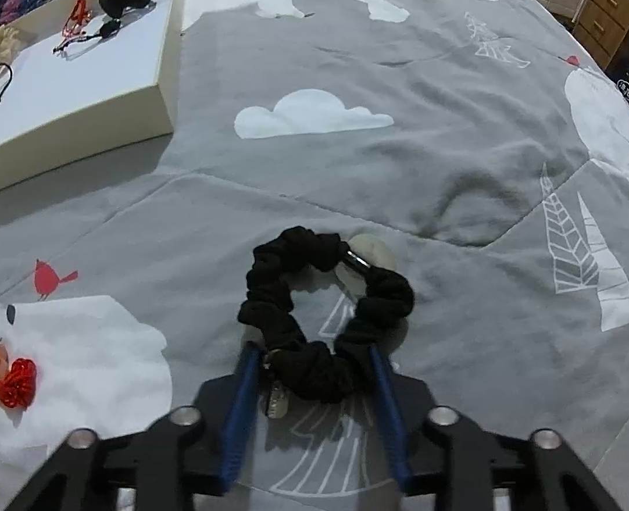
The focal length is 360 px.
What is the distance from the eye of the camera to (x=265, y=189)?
15.8cm

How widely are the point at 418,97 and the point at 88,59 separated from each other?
0.818 ft

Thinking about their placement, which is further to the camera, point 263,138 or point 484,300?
point 263,138

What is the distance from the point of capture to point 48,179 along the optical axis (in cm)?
16.1

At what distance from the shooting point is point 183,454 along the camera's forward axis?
0.216 ft

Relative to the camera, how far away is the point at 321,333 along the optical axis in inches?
5.17

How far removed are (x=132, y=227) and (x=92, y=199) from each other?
1.32 inches

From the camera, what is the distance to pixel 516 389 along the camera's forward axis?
0.121 meters

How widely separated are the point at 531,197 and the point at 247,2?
258mm

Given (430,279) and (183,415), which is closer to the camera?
(183,415)

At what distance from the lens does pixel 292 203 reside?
0.155 m

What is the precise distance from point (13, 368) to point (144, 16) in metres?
0.291

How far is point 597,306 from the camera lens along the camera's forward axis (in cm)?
13.6

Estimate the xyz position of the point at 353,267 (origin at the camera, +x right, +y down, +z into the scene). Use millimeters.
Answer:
(15, 5, 139)

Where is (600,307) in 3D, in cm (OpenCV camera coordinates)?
(14.3, 2.6, 13.5)

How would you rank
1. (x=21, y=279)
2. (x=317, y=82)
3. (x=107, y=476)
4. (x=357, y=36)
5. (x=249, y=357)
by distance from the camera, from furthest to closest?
1. (x=357, y=36)
2. (x=317, y=82)
3. (x=21, y=279)
4. (x=249, y=357)
5. (x=107, y=476)

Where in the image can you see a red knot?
[11, 373]

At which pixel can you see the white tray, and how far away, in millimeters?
(38,146), 144 millimeters

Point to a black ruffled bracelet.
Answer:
(392, 293)

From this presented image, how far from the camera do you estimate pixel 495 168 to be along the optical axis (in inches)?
6.48
